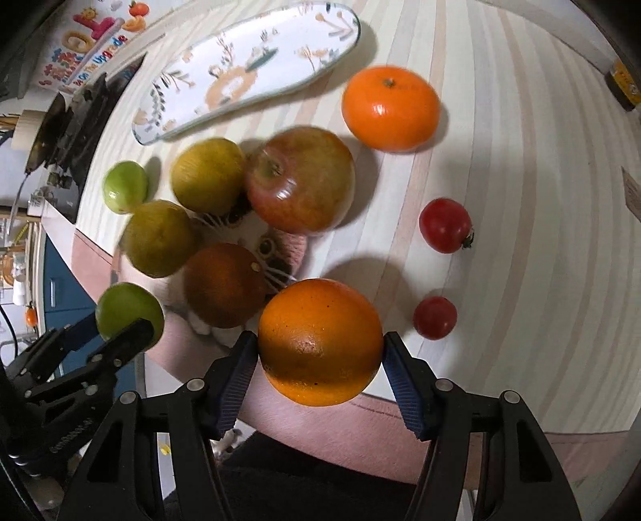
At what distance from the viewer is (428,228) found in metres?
0.12

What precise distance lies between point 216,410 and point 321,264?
0.364 ft

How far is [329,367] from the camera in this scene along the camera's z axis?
0.09 metres

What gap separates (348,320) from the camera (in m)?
0.10

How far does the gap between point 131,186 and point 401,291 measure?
24.0 centimetres

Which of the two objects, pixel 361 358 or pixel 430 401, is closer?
pixel 430 401

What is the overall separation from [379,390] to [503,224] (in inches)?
5.34

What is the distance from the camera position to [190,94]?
19.2 centimetres

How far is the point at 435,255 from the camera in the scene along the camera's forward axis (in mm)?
139

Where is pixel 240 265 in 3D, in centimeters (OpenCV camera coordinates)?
(-4.2, -0.4, 13.1)

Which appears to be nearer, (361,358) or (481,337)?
(361,358)

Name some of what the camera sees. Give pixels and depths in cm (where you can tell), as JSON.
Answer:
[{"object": "tangerine", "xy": [391, 108], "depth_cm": 10.9}, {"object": "red apple", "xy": [301, 180], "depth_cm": 10.6}, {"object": "orange", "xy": [320, 340], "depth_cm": 9.4}, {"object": "stove", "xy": [76, 120]}]

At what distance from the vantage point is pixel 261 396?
0.559 ft

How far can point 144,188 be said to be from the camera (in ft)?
0.60

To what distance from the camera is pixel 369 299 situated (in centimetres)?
15.0

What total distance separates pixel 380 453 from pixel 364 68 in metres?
0.30

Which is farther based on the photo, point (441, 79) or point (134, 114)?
point (134, 114)

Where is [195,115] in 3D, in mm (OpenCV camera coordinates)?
(-118, -151, 181)
